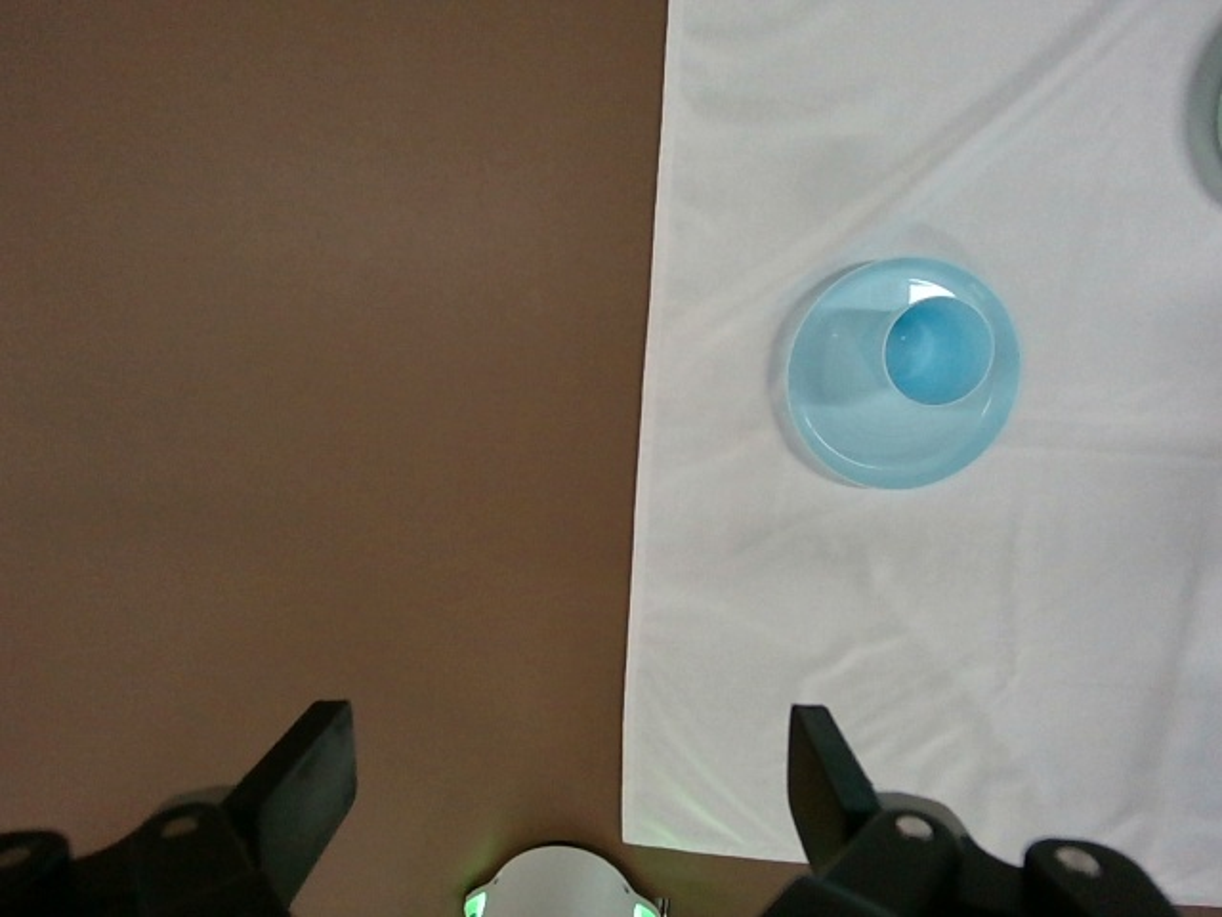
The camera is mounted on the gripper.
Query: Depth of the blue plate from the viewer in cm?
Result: 60.7 cm
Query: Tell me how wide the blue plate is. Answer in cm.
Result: 18.5 cm
